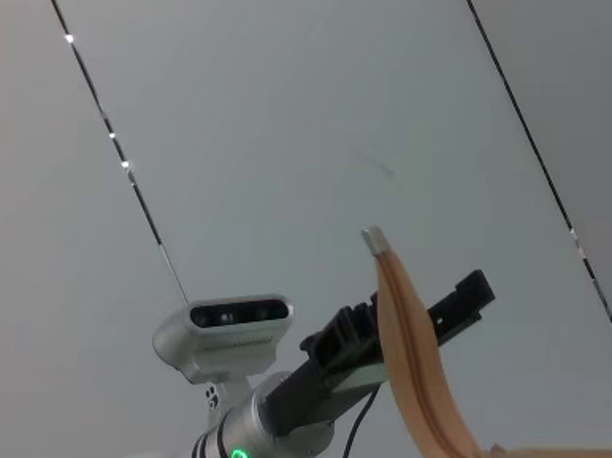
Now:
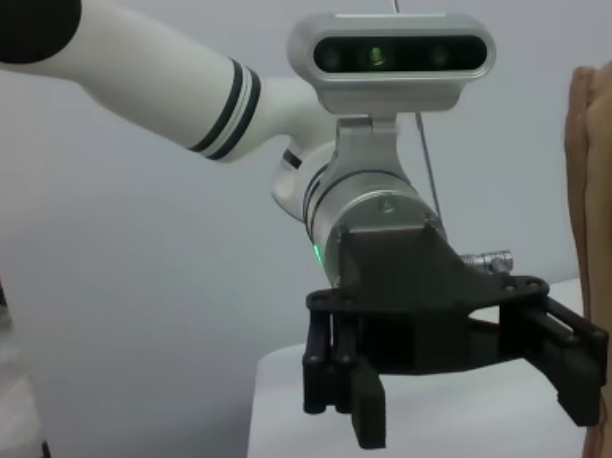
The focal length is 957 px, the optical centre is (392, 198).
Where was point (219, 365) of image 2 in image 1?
out of view
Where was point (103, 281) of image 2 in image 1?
out of view
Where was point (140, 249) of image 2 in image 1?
out of view
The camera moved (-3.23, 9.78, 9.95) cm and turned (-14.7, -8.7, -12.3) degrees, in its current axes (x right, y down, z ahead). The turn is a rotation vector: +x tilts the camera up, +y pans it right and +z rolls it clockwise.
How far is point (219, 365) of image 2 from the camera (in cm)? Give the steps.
Same point in image 1: out of view, so can't triangulate
Depth by eye: about 88.7 cm
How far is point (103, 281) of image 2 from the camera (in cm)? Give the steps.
Same point in image 1: out of view, so can't triangulate
Depth by eye: about 86.2 cm
